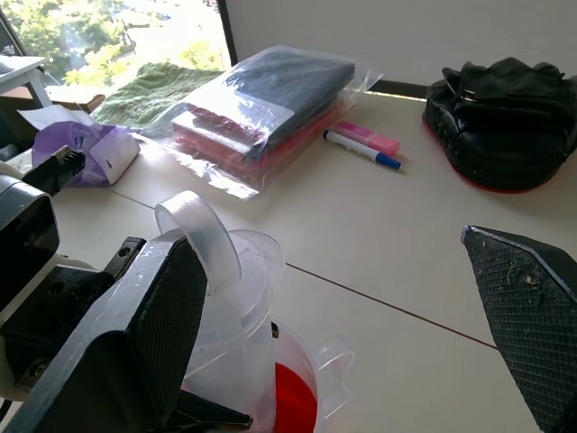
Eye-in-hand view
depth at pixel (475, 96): 40 cm
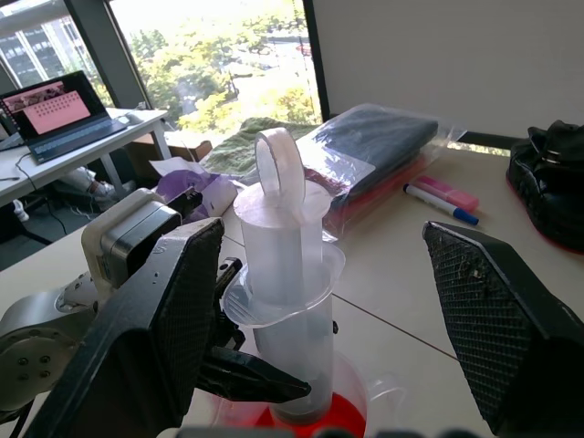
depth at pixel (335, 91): 108 cm
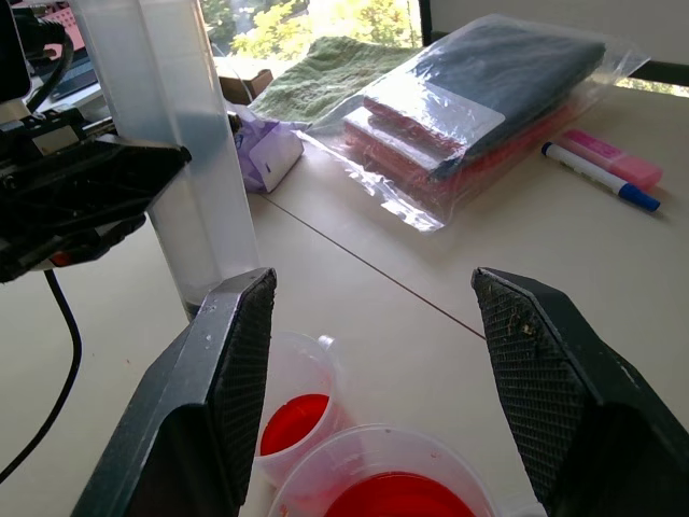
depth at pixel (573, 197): 40 cm
